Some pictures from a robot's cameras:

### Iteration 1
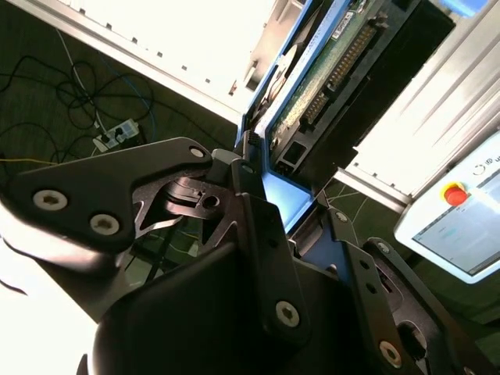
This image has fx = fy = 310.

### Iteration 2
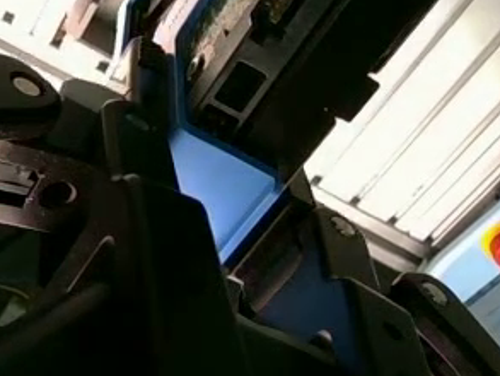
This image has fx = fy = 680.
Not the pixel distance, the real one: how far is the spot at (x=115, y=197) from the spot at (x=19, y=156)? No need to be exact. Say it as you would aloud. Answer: eighteen millimetres
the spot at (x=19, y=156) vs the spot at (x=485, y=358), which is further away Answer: the spot at (x=485, y=358)
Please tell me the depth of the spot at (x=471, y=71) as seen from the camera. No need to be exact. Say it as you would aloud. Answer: five hundred twenty-nine millimetres
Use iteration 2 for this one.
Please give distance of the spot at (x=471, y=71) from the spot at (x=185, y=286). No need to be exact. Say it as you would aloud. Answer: four hundred eighty-seven millimetres
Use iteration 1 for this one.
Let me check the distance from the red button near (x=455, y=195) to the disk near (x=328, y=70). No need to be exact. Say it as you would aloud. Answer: four hundred sixty-four millimetres
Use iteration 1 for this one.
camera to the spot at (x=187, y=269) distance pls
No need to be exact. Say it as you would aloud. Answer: seventy-three millimetres
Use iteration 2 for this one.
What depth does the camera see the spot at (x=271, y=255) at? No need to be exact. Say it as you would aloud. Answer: one hundred thirty-six millimetres
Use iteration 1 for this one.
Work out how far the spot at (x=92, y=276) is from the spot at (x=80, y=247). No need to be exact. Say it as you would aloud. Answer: eight millimetres
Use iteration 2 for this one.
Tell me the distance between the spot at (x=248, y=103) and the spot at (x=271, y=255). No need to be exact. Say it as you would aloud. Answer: thirty millimetres
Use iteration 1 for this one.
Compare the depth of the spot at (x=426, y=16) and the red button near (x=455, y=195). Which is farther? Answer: the red button near (x=455, y=195)
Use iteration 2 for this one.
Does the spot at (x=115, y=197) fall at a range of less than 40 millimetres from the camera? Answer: no
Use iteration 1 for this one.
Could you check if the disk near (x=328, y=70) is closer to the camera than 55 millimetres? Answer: no
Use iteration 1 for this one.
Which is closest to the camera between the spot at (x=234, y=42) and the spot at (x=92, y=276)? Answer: the spot at (x=92, y=276)
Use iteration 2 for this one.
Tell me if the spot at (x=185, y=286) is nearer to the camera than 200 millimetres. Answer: yes
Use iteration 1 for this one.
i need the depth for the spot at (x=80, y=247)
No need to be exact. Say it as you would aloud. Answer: sixty-four millimetres
